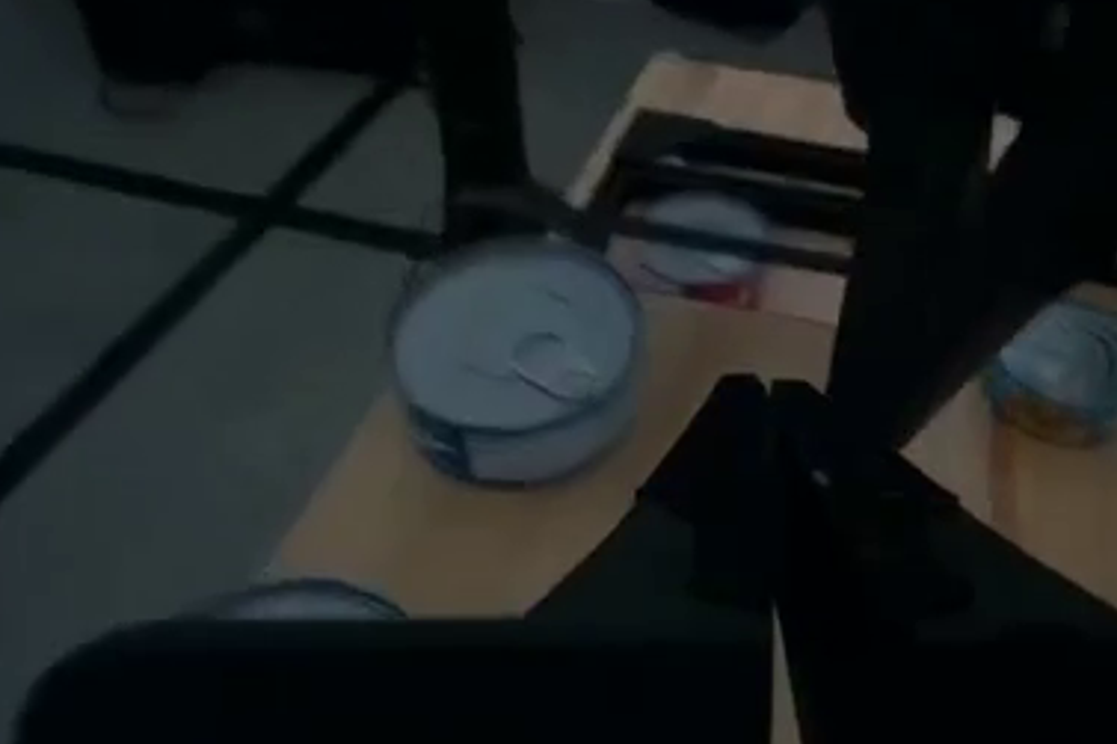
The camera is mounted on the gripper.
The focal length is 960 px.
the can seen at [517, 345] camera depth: 31.2cm
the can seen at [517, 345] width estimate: 7.8cm
